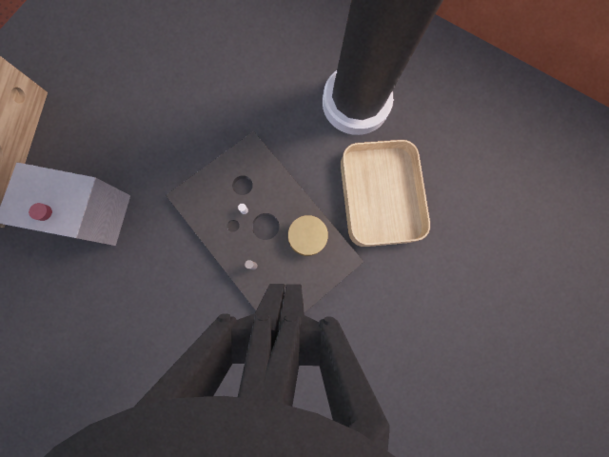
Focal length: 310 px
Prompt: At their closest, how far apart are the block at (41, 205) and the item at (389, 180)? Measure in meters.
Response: about 0.263 metres

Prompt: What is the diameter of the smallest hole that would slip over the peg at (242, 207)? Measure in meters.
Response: about 0.009 metres

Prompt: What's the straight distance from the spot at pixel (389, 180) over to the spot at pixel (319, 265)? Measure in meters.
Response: about 0.142 metres

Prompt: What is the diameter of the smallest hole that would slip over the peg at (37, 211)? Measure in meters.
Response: about 0.016 metres

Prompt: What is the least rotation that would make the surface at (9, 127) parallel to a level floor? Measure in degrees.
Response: about 90°

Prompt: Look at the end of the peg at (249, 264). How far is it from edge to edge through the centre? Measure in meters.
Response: about 0.009 metres

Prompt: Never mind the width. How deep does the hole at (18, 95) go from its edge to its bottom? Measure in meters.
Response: about 0.007 metres

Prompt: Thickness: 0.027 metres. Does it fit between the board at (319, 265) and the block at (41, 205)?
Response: yes

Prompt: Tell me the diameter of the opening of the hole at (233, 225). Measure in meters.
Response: about 0.015 metres

